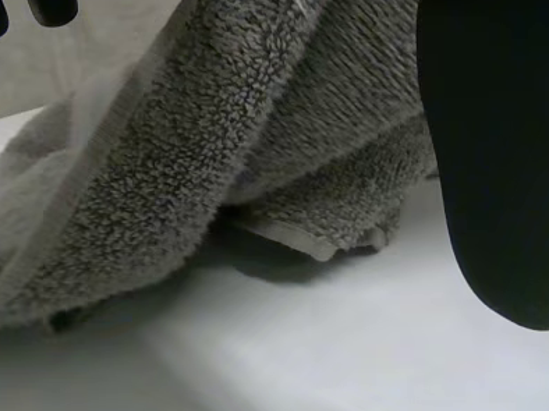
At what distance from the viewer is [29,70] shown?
25.47 inches

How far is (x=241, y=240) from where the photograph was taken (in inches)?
16.57

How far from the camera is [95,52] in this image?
0.691 m

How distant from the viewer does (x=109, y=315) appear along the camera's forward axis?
355 mm

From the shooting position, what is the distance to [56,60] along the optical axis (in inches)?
26.14

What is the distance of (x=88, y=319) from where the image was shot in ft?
1.153
